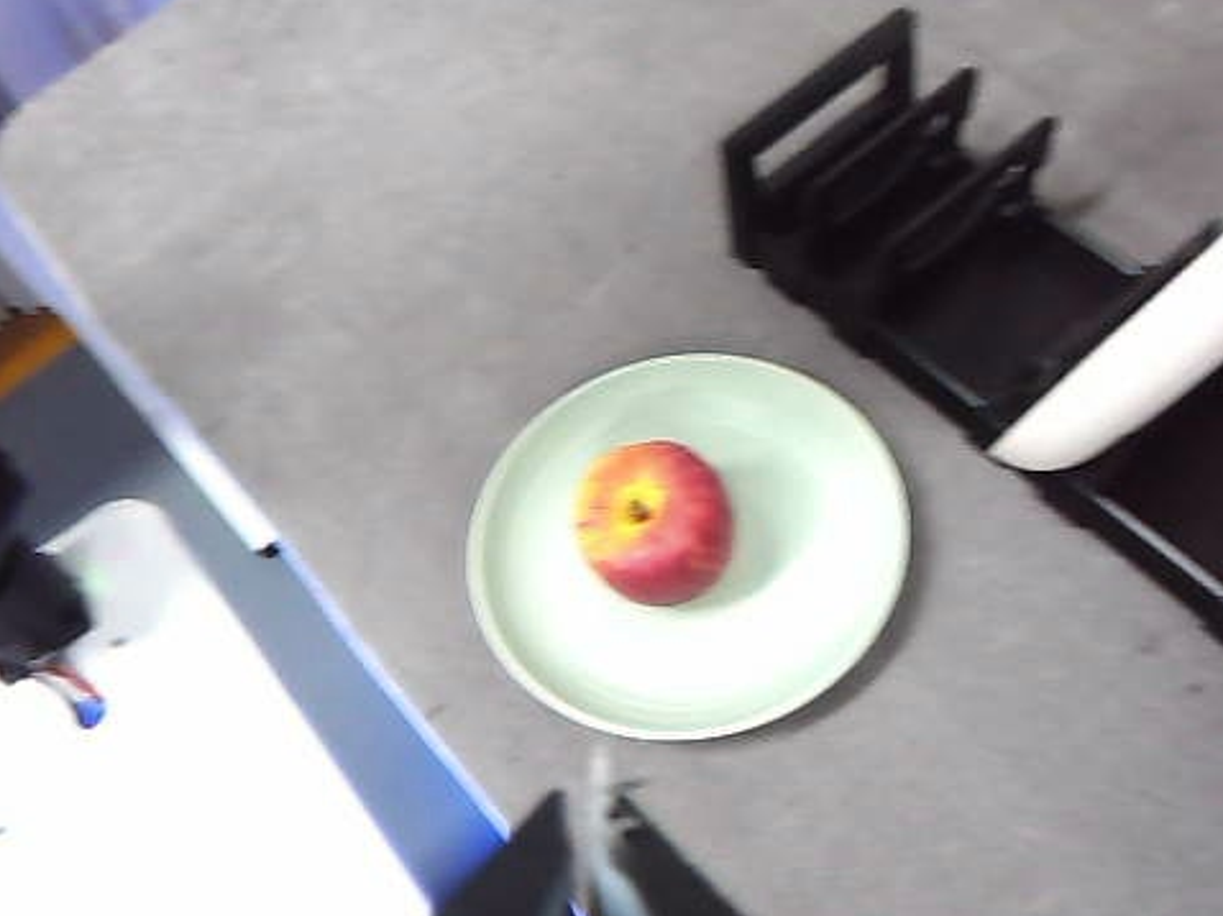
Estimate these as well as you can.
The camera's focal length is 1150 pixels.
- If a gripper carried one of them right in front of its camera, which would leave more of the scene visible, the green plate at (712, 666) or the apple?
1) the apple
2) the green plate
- 1
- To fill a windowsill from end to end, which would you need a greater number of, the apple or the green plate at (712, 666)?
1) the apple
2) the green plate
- 1
